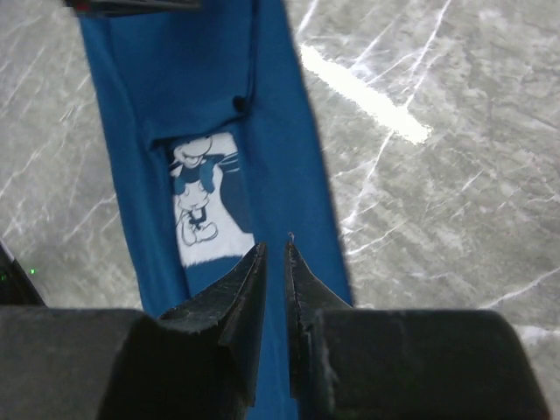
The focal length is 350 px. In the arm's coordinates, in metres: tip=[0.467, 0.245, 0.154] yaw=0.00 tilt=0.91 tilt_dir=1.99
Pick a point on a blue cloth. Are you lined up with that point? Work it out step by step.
Blue cloth: pixel (181, 78)
Going straight down, the gripper lands at: (364, 221)
Error right in the image ≈ -0.178 m
Error up in the image ≈ 0.133 m
Image right, in the arm's axes = (cos(yaw), sin(yaw)) = (cos(0.00), sin(0.00)) = (1.000, 0.000)
Image up, in the arm's axes = (-sin(yaw), cos(yaw)) = (0.000, 1.000)
Move = error right × image right + error up × image up = -0.178 × (1.000, 0.000) + 0.133 × (0.000, 1.000) = (-0.178, 0.133) m
Goal = tip + move = (0.467, 0.245) + (-0.178, 0.133) = (0.289, 0.378) m
Distance to move = √((-0.178)² + 0.133²) = 0.222 m
Lined up (within 0.02 m)? 0.222 ≥ 0.02, so no
